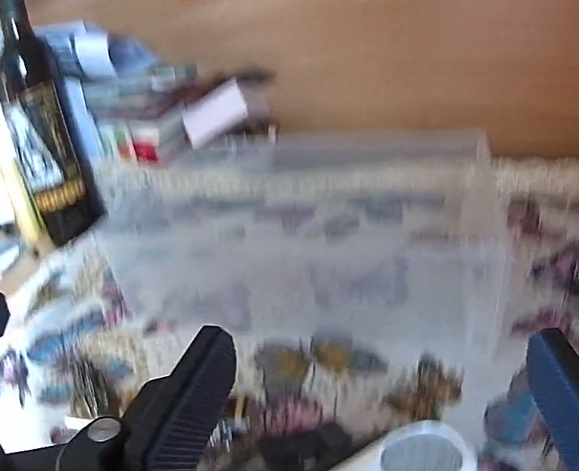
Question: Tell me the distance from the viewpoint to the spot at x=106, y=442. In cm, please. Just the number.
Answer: 7.2

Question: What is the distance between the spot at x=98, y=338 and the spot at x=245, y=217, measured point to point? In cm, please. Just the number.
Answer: 17.9

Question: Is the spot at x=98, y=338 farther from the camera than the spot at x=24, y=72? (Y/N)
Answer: N

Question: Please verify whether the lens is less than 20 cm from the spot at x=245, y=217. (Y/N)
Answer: N

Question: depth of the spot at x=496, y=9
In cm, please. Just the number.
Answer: 38.4

